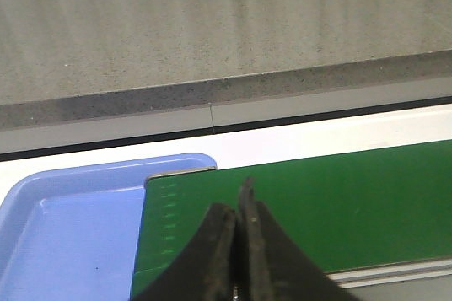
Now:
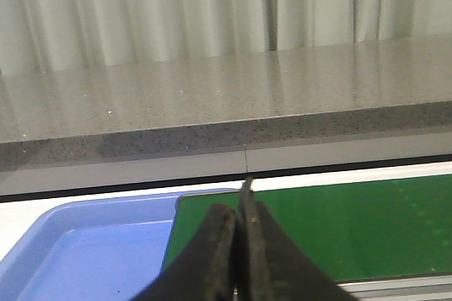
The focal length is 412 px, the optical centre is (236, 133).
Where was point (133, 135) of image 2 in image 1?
[95, 98]
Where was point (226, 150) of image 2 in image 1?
[191, 108]
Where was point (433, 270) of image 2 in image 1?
[377, 261]
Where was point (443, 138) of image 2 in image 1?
[402, 89]
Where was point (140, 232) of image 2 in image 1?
[112, 200]
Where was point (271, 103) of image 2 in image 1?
[236, 55]
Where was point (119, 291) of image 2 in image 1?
[97, 267]
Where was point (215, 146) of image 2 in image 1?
[180, 105]
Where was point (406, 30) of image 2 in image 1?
out of view
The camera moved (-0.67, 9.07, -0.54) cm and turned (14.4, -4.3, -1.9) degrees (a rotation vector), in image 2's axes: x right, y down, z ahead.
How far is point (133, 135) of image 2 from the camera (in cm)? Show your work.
In image 1: (95, 98)
Lens distortion: small
Corrected for the turn = (95, 98) rotated by (-14.4, 4.3, 1.9) degrees = (127, 198)
Shift in y = 198 - 135 = 63 px
Pixels from centre = 198 - 133 = 65 px
Depth = (focal length × move down - pixels from centre × move ahead) / shift = (412 × 9.07 - 65 × (-0.54)) / 63 = (3736.84 - (-35.1)) / 63 = 3771.94 / 63 = 59.9 cm
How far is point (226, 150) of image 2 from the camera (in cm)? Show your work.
In image 1: (191, 108)
Lens distortion: small
Corrected for the turn = (191, 108) rotated by (-14.4, 4.3, 1.9) degrees = (221, 211)
Shift in y = 211 - 150 = 61 px
Pixels from centre = 211 - 133 = 78 px
Depth = (focal length × move down - pixels from centre × move ahead) / shift = (412 × 9.07 - 78 × (-0.54)) / 61 = (3736.84 - (-42.12)) / 61 = 3778.96 / 61 = 62.0 cm
